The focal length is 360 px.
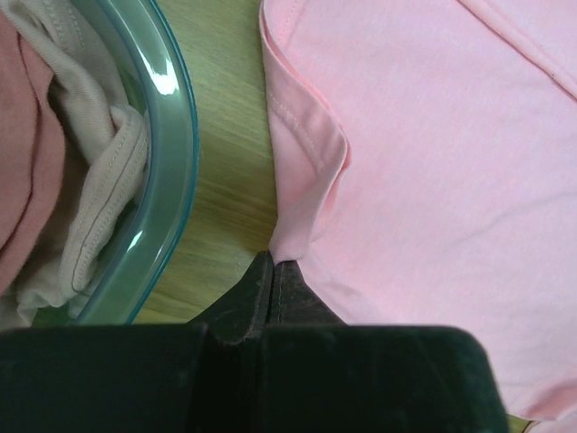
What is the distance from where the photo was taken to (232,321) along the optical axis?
79 mm

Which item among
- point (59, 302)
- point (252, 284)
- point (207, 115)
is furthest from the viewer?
point (207, 115)

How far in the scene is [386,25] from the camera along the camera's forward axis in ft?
0.66

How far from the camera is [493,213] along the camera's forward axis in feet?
0.81

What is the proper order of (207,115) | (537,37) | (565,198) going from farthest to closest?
1. (565,198)
2. (537,37)
3. (207,115)

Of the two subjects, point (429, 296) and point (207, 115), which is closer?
point (207, 115)

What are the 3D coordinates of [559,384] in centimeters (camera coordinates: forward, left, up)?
(30.3, -23.6, -14.6)

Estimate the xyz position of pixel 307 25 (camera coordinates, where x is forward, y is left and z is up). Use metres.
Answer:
(0.190, -0.010, 0.101)

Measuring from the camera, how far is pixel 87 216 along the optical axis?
134 millimetres

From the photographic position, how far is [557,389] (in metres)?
0.30

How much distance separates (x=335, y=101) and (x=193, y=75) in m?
0.08

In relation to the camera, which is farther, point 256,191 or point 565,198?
point 565,198

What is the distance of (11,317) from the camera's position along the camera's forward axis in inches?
6.31

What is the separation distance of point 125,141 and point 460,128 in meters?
0.20

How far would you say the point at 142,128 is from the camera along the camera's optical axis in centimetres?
13.5

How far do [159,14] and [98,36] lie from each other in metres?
0.04

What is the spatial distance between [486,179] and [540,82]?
0.07m

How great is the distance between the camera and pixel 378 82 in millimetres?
206

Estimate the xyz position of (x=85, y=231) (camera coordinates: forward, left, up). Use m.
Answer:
(0.134, 0.077, -0.006)

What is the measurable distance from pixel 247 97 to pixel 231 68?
1.6cm

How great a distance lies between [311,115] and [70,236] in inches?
4.99

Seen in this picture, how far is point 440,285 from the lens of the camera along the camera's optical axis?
0.818ft

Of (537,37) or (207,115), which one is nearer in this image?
(207,115)
